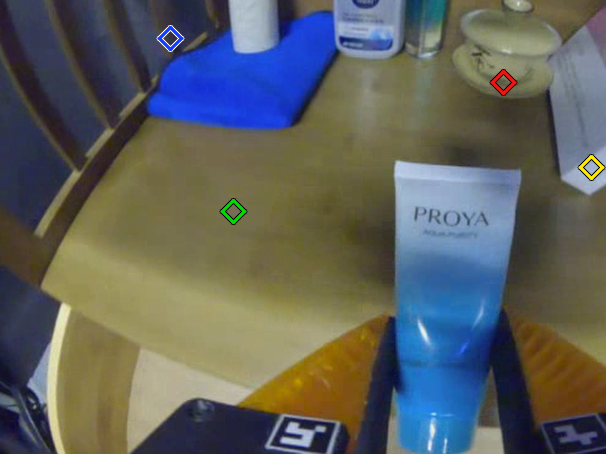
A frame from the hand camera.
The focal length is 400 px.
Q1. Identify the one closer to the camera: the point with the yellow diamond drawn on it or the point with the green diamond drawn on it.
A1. The point with the yellow diamond drawn on it

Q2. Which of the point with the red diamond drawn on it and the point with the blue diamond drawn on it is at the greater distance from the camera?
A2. The point with the blue diamond drawn on it

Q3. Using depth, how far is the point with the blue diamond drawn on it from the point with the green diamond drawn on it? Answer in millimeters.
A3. 210 millimeters

